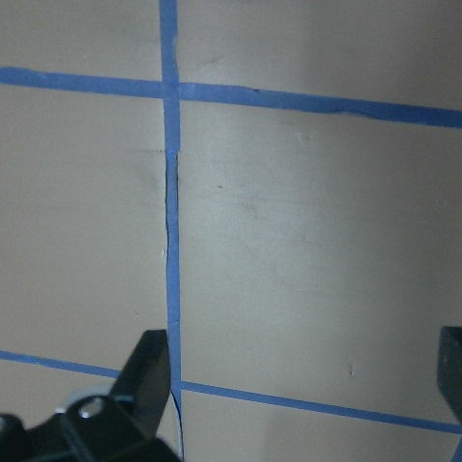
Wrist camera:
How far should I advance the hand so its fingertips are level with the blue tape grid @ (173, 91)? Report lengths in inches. 5.0
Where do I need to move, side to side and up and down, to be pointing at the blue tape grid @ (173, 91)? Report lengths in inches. left by 2.8 and up by 3.8
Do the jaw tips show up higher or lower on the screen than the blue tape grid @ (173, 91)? lower
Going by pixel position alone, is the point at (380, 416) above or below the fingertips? below
